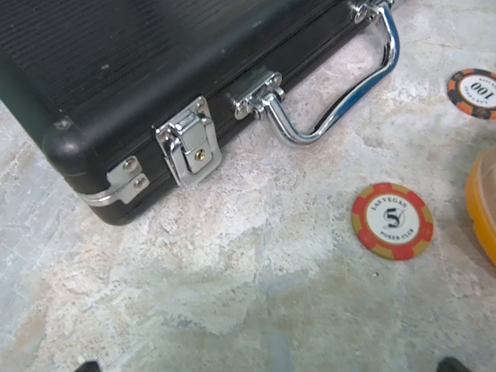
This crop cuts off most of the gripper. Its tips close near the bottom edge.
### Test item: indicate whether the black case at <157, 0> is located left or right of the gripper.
Left.

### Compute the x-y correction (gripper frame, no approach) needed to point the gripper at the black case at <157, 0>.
0.059 metres left, then 0.085 metres up.

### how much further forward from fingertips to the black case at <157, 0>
0.139 metres.

